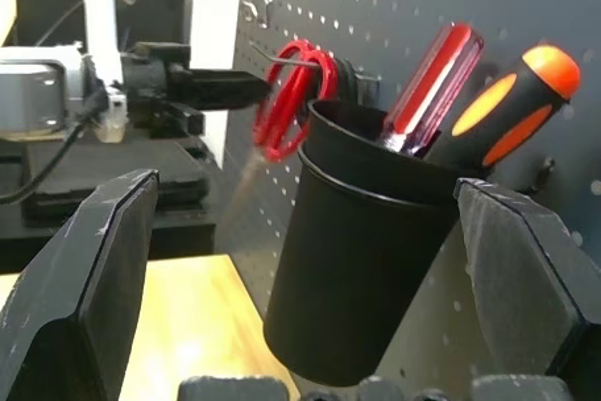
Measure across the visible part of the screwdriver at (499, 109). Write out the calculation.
Physical span ≈ 2.4 cm
Edge pixels: (483, 92), (527, 139)
Apparent span = √((527 - 483)² + (139 - 92)²) = 64 px
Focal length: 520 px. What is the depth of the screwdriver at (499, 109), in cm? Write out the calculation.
Distance from the camera = focal length × physical span / apparent span = 520 × 2.4 / 64 = 19.5 cm
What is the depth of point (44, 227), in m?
0.87
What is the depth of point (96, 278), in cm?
9.1
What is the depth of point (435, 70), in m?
0.25
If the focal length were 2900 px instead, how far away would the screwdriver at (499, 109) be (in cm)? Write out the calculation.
Distance from the camera = focal length × physical span / apparent span = 2900 × 2.4 / 64 = 108.8 cm
